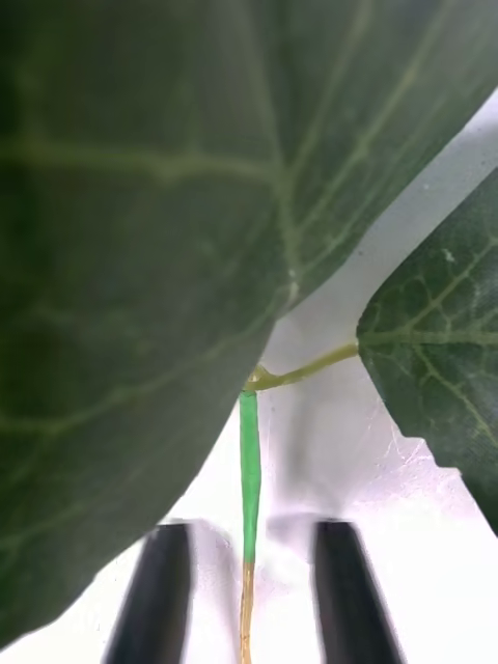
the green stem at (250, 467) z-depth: 9.7cm
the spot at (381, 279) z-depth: 8.3cm
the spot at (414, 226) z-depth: 8.0cm
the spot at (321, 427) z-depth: 9.3cm
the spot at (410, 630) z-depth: 10.6cm
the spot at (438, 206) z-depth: 7.8cm
